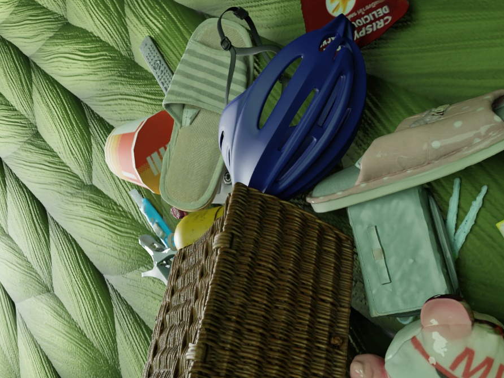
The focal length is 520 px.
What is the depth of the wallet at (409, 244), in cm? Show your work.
Opposite edges: (391, 194), (418, 315)
Actual size across the view ≈ 13.0 cm
Size in pixels = √((418 − 391)² + (315 − 194)²) = 124 px
Depth = focal length × actual size / size in pixels = 520 × 13.0 / 124 = 54.5 cm
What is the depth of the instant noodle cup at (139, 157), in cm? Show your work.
Opposite edges: (158, 111), (158, 194)
Actual size across the view ≈ 12.5 cm
Size in pixels = 194 − 111 = 83 px
Depth = focal length × actual size / size in pixels = 520 × 12.5 / 83 = 78.3 cm
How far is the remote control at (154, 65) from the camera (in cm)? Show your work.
Opposite edges: (142, 40), (170, 85)
Actual size across the view ≈ 8.8 cm
Size in pixels = √((170 − 142)² + (85 − 40)²) = 53 px
Depth = focal length × actual size / size in pixels = 520 × 8.8 / 53 = 86.3 cm
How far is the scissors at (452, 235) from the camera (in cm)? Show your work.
Opposite edges: (461, 182), (402, 323)
Actual size across the view ≈ 16.0 cm
Size in pixels = √((461 − 402)² + (323 − 182)²) = 153 px
Depth = focal length × actual size / size in pixels = 520 × 16.0 / 153 = 54.4 cm
